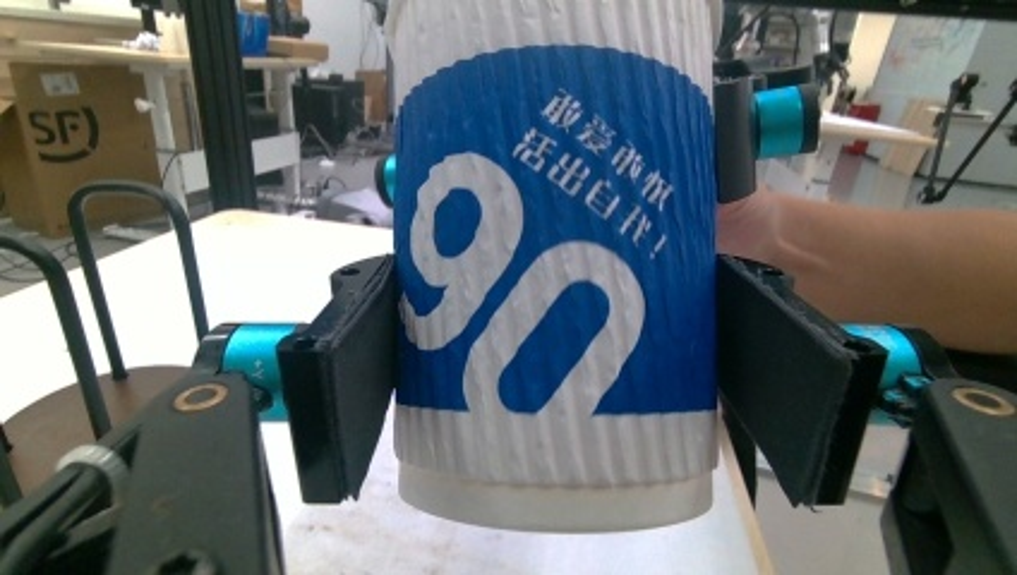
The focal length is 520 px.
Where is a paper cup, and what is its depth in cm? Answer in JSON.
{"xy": [555, 394], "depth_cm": 7.8}
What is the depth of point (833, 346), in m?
0.070
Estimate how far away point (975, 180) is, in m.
4.418
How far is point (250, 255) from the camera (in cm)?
52.3
